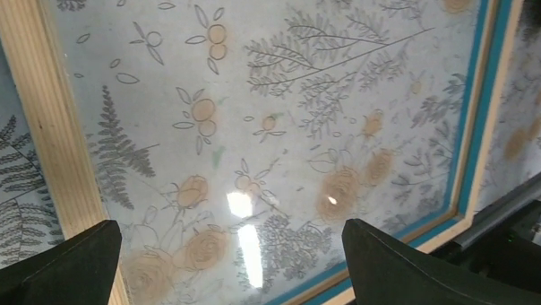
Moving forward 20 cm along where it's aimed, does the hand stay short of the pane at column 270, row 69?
no

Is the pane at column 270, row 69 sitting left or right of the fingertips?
right

